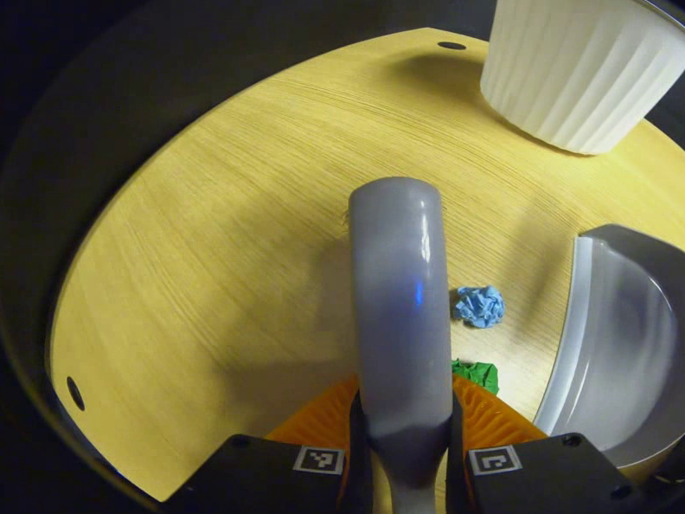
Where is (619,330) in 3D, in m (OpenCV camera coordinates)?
(0.212, 0.069, 0.124)

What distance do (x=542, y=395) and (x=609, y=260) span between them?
0.141m

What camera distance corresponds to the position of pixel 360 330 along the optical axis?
0.089 m

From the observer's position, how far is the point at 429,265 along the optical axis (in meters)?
0.086

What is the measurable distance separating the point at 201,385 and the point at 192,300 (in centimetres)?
6.8

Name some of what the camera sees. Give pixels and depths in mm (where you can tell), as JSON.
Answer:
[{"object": "small grey plastic broom", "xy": [400, 290], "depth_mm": 84}, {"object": "green paper ball", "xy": [476, 374]}, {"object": "blue paper ball", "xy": [480, 305]}]

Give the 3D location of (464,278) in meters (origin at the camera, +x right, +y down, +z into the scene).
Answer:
(0.077, 0.016, 0.160)

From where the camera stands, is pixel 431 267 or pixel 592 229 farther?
pixel 592 229

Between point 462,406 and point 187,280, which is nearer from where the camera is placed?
point 462,406

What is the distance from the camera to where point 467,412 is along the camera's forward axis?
8.0cm

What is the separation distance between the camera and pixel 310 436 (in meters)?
0.073

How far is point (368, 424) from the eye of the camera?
0.273 feet

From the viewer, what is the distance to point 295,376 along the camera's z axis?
0.150m

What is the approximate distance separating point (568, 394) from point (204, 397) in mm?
255

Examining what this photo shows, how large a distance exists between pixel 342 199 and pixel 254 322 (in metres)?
0.110

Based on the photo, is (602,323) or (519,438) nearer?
(519,438)

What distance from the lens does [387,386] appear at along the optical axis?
8.1 centimetres

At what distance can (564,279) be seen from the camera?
0.149 metres
